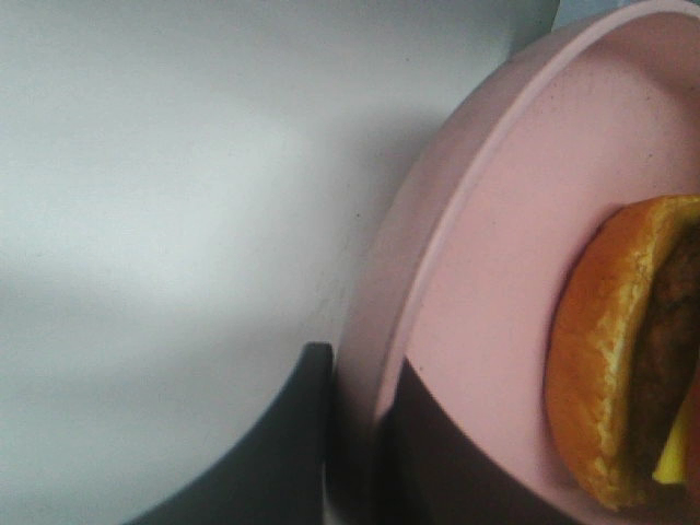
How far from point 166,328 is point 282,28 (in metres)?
0.104

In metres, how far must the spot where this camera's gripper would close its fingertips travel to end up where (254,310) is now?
0.071

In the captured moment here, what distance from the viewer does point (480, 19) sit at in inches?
9.13

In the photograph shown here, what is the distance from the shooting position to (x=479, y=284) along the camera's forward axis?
0.487 ft

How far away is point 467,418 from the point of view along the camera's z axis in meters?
0.149

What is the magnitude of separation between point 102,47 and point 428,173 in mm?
104

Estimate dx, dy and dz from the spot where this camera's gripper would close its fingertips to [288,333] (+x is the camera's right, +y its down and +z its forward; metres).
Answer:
(-0.022, 0.000, 0.070)

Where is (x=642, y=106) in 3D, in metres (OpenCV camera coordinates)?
(0.084, -0.039, 0.159)

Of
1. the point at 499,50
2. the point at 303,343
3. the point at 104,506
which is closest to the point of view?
the point at 104,506

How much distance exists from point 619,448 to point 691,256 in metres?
0.056

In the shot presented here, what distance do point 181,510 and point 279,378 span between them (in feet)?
0.434

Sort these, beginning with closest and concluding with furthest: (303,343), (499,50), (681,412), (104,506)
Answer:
(681,412) → (104,506) → (303,343) → (499,50)

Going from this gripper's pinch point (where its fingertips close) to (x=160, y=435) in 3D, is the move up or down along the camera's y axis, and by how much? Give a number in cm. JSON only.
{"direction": "down", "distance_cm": 2.9}

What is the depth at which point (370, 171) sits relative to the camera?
205mm

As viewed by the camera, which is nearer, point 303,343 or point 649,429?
point 649,429

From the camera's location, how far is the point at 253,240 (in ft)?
0.597

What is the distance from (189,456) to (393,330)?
11.9 centimetres

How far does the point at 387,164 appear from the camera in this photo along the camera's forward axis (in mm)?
210

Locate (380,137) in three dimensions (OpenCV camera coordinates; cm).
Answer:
(1.1, -4.0, 20.7)

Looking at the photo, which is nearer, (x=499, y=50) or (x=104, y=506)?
(x=104, y=506)

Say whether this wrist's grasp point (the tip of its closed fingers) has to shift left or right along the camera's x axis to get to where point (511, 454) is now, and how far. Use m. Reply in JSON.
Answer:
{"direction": "right", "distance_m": 0.046}

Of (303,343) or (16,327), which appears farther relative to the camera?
(303,343)

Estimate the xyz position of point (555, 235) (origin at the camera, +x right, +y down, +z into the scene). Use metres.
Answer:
(0.060, -0.002, 0.162)

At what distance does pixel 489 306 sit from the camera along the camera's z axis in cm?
15.2

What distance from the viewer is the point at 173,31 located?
0.162 metres

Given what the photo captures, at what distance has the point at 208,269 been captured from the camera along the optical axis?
174mm

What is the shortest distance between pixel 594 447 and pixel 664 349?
0.033m
